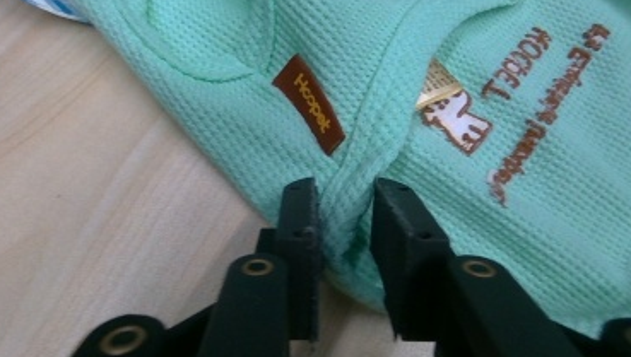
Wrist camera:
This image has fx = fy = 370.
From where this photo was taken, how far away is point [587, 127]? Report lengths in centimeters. 11.8 centimeters
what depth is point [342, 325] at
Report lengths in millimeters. 106 millimeters
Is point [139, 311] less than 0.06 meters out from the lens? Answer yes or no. no
